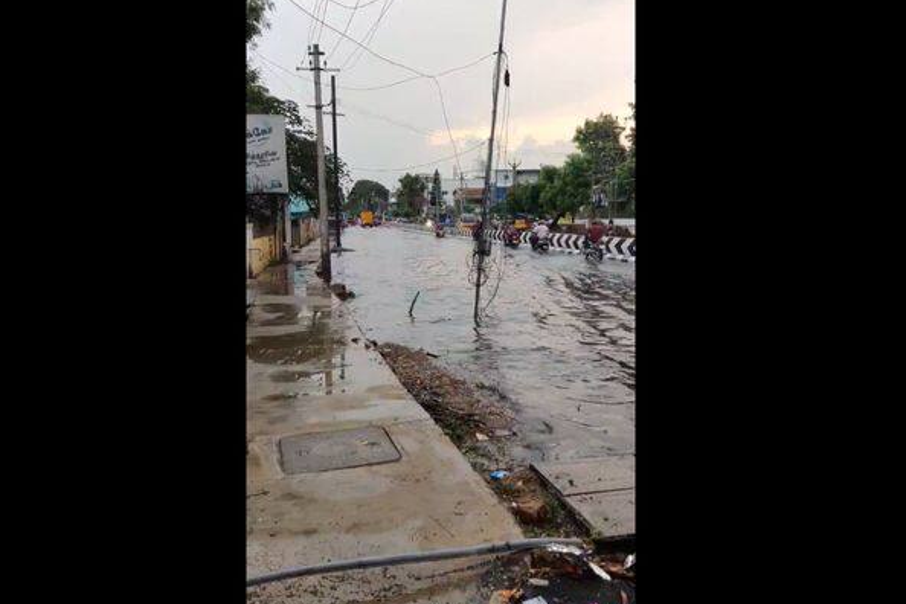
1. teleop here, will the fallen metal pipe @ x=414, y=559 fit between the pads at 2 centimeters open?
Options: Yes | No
No
